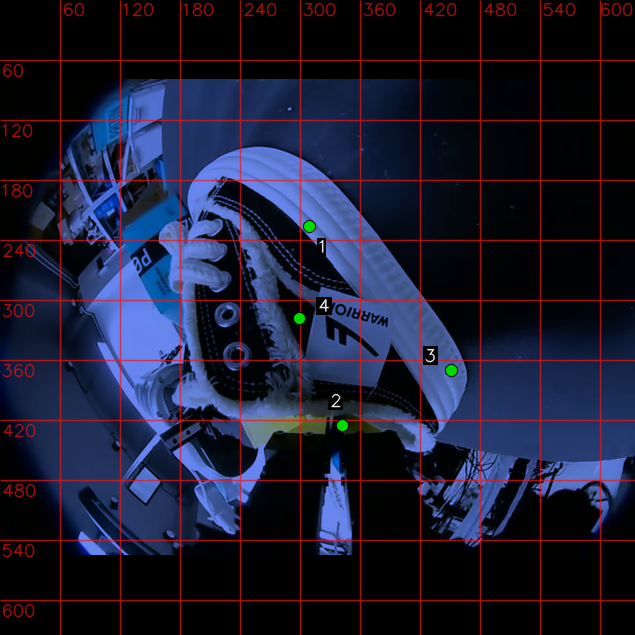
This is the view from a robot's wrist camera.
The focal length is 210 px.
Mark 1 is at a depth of 8.6 cm.
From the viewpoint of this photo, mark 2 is 8.9 cm away.
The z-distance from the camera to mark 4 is 8.8 cm.
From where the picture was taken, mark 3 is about 10.1 cm away.
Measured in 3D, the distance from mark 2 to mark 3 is 6.7 cm.
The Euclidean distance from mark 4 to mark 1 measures 4.3 cm.
